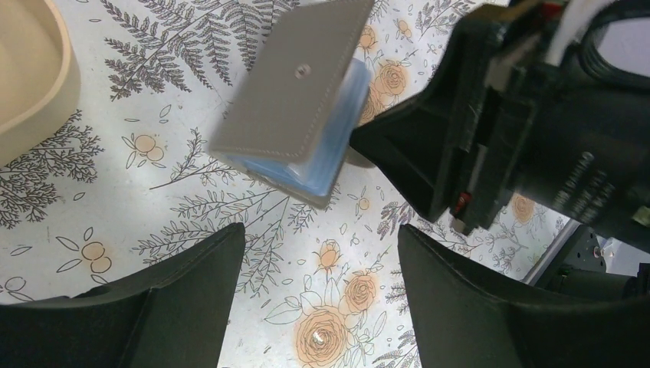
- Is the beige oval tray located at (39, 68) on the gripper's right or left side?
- Left
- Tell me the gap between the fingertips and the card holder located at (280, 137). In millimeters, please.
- 49 millimeters
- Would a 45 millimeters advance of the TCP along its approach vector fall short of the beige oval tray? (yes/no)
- Yes
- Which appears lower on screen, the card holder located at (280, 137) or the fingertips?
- The fingertips
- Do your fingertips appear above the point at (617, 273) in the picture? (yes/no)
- Yes
